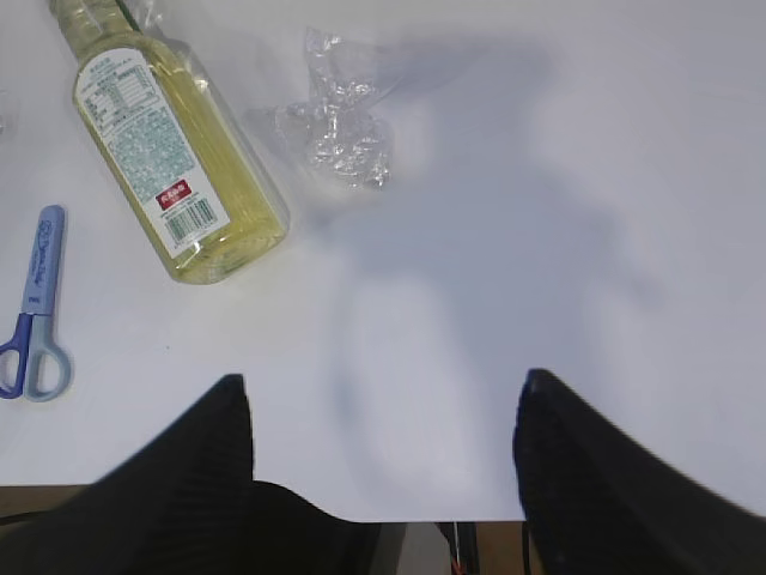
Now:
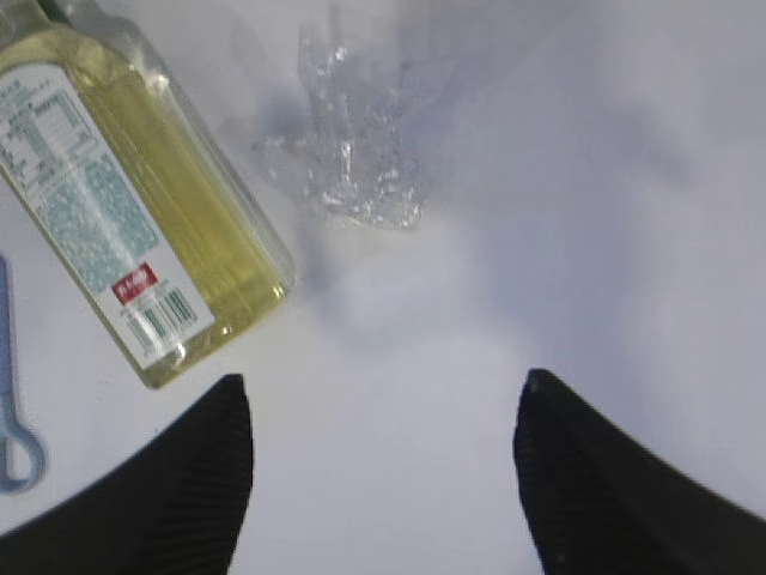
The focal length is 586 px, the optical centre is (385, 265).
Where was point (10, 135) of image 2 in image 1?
[97, 93]
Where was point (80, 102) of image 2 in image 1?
[150, 73]
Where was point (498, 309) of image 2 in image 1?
[442, 249]
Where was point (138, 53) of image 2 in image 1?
[188, 63]
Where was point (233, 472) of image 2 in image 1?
on the gripper
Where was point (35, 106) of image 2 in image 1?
[118, 74]
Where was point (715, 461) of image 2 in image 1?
[610, 369]
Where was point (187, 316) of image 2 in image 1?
[210, 218]
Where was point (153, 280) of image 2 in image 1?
[188, 192]
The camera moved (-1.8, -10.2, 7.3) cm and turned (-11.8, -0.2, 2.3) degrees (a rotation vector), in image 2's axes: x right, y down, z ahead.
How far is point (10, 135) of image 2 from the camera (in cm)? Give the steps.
Match in image 1: (97, 93)
Lens distortion: small
With the camera's turn undone = (97, 93) rotated by (11.8, 0.2, -2.3) degrees = (65, -35)
Parallax in y = -35 - 135 = -170 px
Pixels from centre = -35 - 265 = -300 px
Depth = (focal length × move down - pixels from centre × move ahead) / parallax = (586 × (-10.2) - (-300) × 7.3) / (-170) = (-5977.2 - (-2190)) / (-170) = -3787.2 / (-170) = 22.3 cm
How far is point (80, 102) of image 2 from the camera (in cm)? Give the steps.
Match in image 1: (150, 73)
Lens distortion: small
With the camera's turn undone = (150, 73) rotated by (11.8, 0.2, -2.3) degrees = (120, -61)
Parallax in y = -61 - 102 = -163 px
Pixels from centre = -61 - 265 = -326 px
Depth = (focal length × move down - pixels from centre × move ahead) / parallax = (586 × (-10.2) - (-326) × 7.3) / (-163) = (-5977.2 - (-2379.8)) / (-163) = -3597.4 / (-163) = 22.1 cm
